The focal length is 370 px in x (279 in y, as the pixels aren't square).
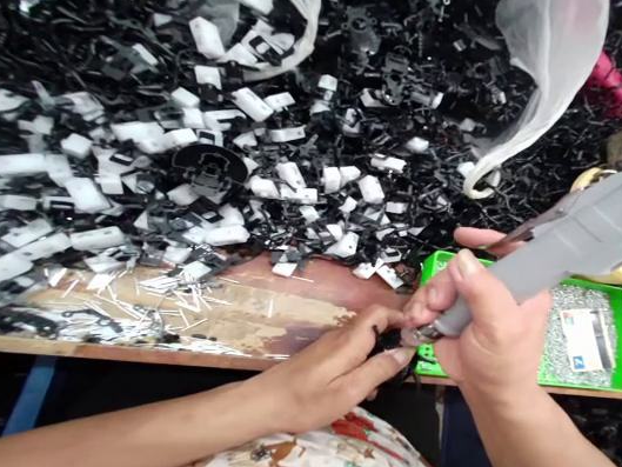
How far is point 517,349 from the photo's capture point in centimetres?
16.4

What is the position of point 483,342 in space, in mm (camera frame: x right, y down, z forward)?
(86, 74, 168)

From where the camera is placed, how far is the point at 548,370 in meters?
0.319

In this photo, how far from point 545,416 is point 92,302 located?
33.5 centimetres

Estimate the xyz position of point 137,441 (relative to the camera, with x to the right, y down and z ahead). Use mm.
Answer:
(-95, 154, 222)

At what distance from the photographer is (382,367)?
0.236 meters

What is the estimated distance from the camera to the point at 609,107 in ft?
1.206

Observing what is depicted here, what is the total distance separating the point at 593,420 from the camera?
2.141 feet

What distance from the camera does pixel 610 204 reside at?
0.462 ft

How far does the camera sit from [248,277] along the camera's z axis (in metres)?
0.347

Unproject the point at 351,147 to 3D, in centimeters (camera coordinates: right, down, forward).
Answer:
(4.0, -10.7, 36.8)

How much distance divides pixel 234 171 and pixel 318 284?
0.143 meters

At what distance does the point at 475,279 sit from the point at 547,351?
262 millimetres

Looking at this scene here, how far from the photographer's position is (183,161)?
0.318 meters

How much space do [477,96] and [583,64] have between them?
11.1cm

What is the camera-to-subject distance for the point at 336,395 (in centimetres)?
22.0
